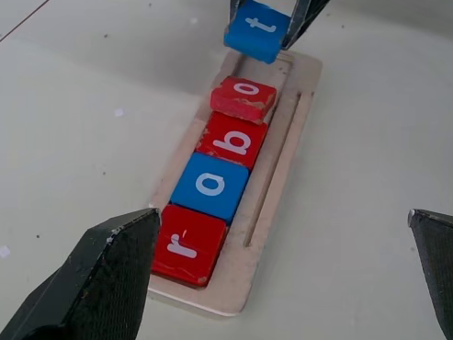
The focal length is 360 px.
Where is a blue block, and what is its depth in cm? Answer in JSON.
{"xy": [255, 33], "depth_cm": 19.7}
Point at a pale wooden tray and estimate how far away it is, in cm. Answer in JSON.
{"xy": [294, 73], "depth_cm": 22.6}
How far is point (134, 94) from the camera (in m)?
0.223
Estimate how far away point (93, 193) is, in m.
0.188
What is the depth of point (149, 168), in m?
0.198
